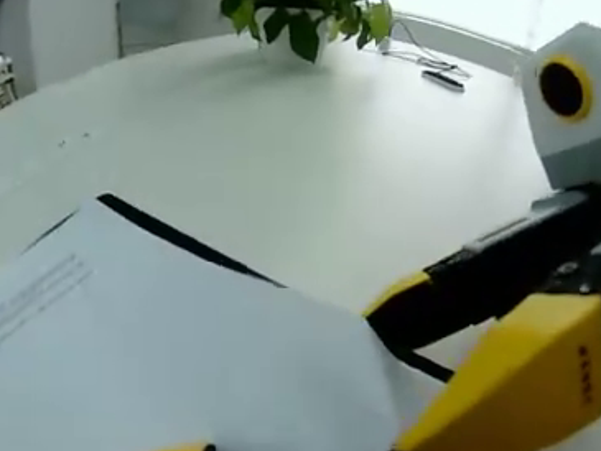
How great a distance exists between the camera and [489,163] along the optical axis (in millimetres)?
367

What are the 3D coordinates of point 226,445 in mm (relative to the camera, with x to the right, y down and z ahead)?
(-30, 82, 111)

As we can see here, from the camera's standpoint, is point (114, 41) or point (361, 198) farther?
point (114, 41)

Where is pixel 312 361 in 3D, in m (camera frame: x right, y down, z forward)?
(0.005, 0.059, 0.143)

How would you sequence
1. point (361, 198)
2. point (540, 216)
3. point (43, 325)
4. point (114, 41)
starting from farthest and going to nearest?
point (114, 41)
point (361, 198)
point (43, 325)
point (540, 216)

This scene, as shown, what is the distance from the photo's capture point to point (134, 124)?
1.276 feet

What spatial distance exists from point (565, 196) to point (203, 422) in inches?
7.09

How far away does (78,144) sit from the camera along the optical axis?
0.352 m

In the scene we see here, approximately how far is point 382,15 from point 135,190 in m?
0.630

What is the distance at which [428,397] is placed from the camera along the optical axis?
0.129 metres

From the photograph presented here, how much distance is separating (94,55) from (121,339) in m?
2.878

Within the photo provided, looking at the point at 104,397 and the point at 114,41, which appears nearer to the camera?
the point at 104,397

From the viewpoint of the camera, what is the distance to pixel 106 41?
84.95 inches

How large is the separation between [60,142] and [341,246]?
1.279 feet

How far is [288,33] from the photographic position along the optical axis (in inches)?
22.97

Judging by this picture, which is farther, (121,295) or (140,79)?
(140,79)

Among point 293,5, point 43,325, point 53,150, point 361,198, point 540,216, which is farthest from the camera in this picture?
point 293,5

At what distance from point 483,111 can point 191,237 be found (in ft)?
1.991

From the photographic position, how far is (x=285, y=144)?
343mm

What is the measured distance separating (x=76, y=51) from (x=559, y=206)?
290.4 centimetres

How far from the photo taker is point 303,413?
123 millimetres

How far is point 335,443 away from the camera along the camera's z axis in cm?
11.3

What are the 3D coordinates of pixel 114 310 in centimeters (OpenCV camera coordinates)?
(-9.9, 4.0, 16.0)
